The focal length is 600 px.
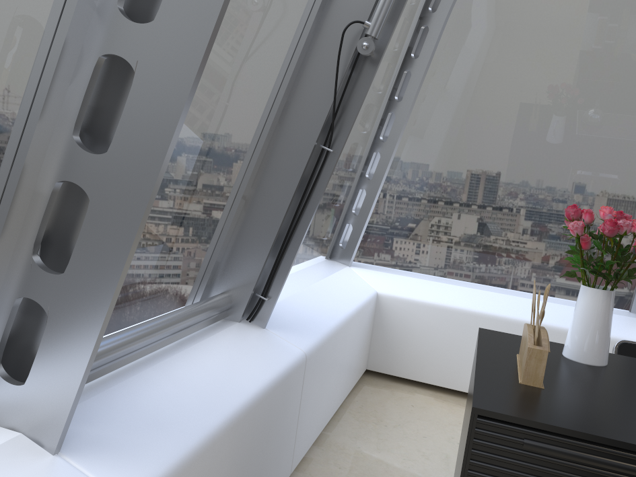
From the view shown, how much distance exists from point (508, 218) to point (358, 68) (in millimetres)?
2281

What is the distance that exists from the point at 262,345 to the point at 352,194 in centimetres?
224

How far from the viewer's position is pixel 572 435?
1585 mm

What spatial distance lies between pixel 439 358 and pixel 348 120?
2.26 metres

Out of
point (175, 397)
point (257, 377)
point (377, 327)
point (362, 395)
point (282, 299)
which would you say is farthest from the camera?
point (377, 327)

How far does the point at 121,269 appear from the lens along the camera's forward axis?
4.28ft

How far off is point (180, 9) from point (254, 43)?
0.87m

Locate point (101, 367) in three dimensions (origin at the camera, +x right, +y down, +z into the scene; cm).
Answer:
(-65, 39, 179)

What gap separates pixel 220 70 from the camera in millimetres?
1932

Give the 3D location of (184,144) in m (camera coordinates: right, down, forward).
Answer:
(-0.44, -0.31, 1.93)

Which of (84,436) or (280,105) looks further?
(280,105)

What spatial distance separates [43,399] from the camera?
4.56ft

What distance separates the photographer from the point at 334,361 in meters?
3.25

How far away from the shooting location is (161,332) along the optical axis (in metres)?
2.07

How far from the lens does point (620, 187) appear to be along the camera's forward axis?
4.02 meters

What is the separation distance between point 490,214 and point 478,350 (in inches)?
91.1

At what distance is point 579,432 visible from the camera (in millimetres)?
1580

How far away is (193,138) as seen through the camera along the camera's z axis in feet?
6.47

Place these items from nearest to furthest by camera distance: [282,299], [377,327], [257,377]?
[257,377]
[282,299]
[377,327]

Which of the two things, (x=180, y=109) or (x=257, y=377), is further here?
(x=257, y=377)

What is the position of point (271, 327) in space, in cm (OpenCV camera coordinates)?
(-21, 41, 275)

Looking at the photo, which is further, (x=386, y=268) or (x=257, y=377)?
(x=386, y=268)

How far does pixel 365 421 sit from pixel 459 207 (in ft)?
5.74
